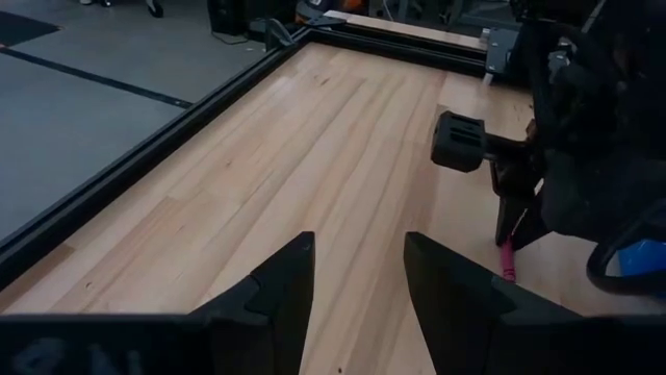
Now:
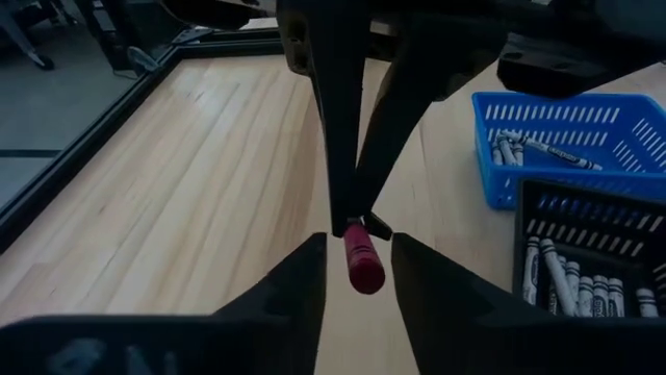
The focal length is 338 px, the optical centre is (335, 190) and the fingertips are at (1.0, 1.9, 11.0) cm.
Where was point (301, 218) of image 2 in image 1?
[424, 222]
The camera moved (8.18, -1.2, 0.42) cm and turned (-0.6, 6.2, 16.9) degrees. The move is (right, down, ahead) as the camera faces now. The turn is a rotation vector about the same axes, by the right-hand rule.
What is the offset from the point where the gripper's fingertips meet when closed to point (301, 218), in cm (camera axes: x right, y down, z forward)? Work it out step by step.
Match in image 1: (424, 222)
Lens distortion: small
Corrected for the turn = (424, 222) rotated by (0.6, -6.2, -16.9) degrees = (391, 196)
Shift in x = 391 - 301 = 90 px
Pixels from centre = 391 - 335 = 56 px
Depth = (focal length × move right - pixels from centre × move ahead) / shift = (338 × 8.18 - 56 × 0.42) / 90 = (2764.84 - 23.52) / 90 = 2741.32 / 90 = 30.5 cm
Right of the camera = (x - centre x) × depth / focal length = (301 - 335) × 30.5 / 338 = -3.1 cm
Down from the camera = (y - centre y) × depth / focal length = (218 - 190) × 30.5 / 338 = 2.5 cm
Offset = (right, down, depth) - fingertips = (-3.1, 2.5, 30.5) - (1.0, 1.9, 11.0) = (-4.1, 0.6, 19.5) cm
Would closing now pinch that exact spot? no
